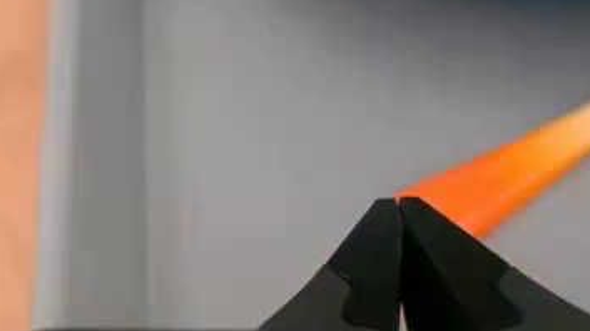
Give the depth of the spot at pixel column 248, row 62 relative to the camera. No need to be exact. 17 centimeters
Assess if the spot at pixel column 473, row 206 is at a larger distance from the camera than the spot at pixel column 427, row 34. No
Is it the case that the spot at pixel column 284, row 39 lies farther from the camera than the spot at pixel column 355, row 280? Yes
